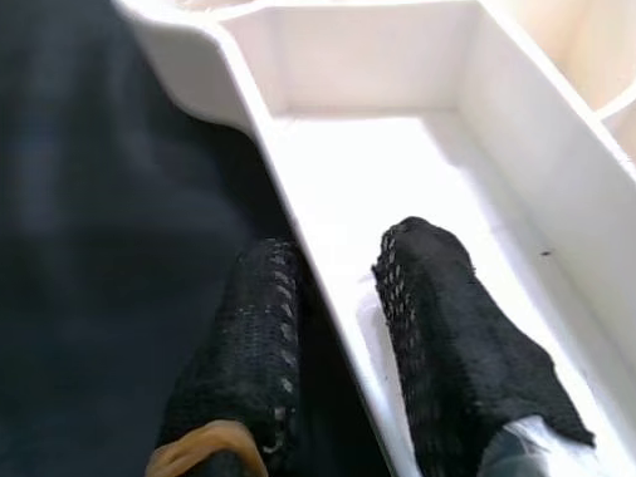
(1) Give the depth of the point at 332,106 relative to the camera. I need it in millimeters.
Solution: 162
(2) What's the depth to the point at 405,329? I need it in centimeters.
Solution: 7.2
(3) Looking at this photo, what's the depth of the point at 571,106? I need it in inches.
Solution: 4.7
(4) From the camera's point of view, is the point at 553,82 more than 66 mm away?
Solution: yes
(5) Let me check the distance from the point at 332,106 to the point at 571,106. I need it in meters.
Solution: 0.069
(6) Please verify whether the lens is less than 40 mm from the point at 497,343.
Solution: no
